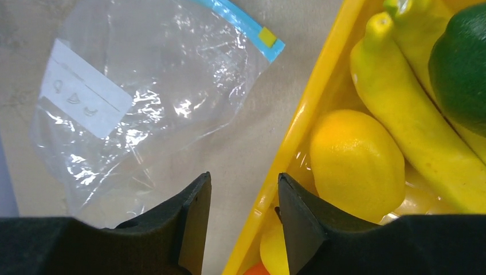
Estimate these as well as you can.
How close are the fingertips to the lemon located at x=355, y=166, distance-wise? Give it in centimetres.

7.4 centimeters.

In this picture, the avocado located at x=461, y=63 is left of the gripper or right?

Right.

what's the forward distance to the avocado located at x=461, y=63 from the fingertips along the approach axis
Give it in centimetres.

2.2 centimeters.

